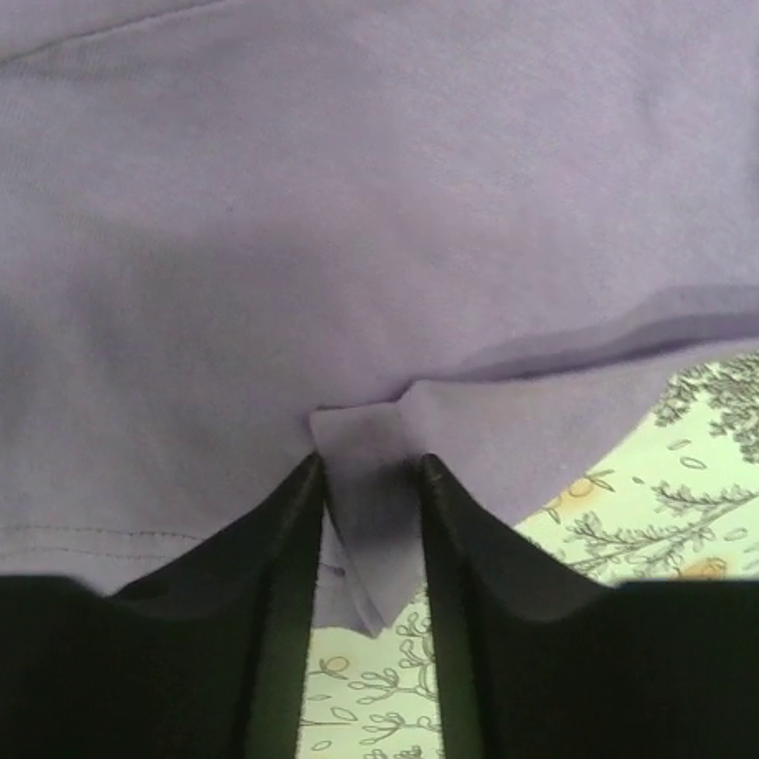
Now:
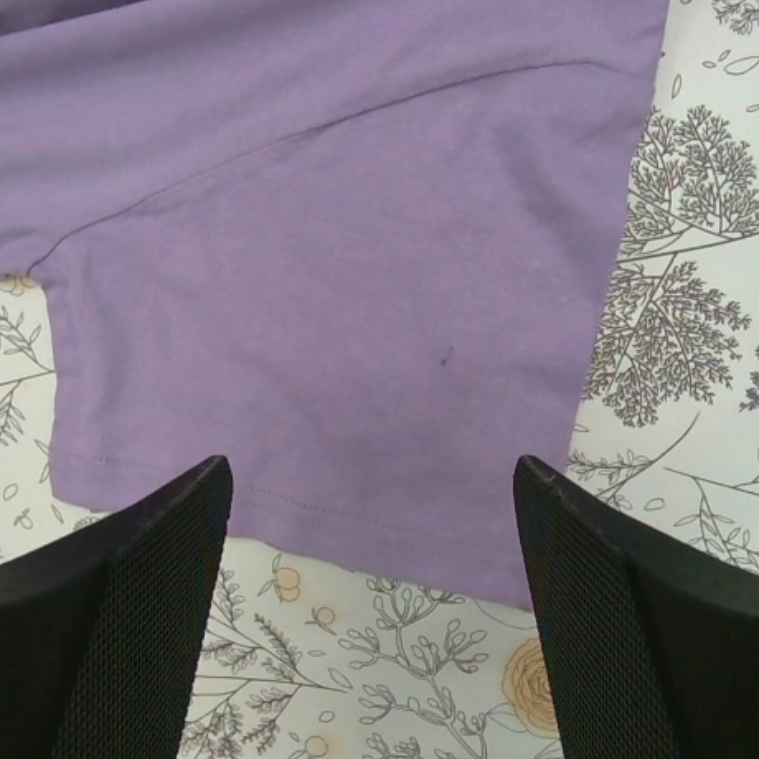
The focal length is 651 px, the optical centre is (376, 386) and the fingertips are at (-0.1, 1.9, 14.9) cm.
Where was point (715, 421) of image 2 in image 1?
out of view
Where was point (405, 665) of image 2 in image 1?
[423, 693]
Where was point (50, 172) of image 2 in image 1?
out of view
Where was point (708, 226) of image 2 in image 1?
out of view
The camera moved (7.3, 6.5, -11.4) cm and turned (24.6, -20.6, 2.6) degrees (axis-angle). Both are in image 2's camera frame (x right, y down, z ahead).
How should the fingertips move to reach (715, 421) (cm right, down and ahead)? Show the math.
Same point in image 1: out of view, so can't triangulate
Estimated depth: about 22.0 cm
Right of the camera = (x - centre x) * depth / focal length = (715 - 376) * 22.0 / 651 = 11.5 cm
Down from the camera = (y - centre y) * depth / focal length = (421 - 386) * 22.0 / 651 = 1.2 cm
From the fingertips = (right, down, depth) - fingertips = (11.5, 1.2, 22.0) - (-0.1, 1.9, 14.9) = (11.6, -0.7, 7.1) cm
Between the fingers? no
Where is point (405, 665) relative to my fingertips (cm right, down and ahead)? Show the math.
Same point in image 1: (423, 693)
Lens distortion: small
Corrected for the turn = (423, 693) rotated by (-24.6, 20.6, -2.6) degrees = (794, 1236)
Disparity in y = 1236 - 665 = 571 px
Pixels from centre = 1236 - 386 = 850 px
Depth = (focal length * move down - pixels from centre * move ahead) / disparity = (651 * 6.5 - 850 * (-11.4)) / 571 = (4231.5 - (-9690)) / 571 = 13921.5 / 571 = 24.4 cm
Right of the camera = (x - centre x) * depth / focal length = (405 - 376) * 24.4 / 651 = 1.1 cm
Down from the camera = (y - centre y) * depth / focal length = (665 - 386) * 24.4 / 651 = 10.5 cm
From the fingertips = (right, down, depth) - fingertips = (1.1, 10.5, 24.4) - (-0.1, 1.9, 14.9) = (1.2, 8.6, 9.5) cm
Between the fingers? no
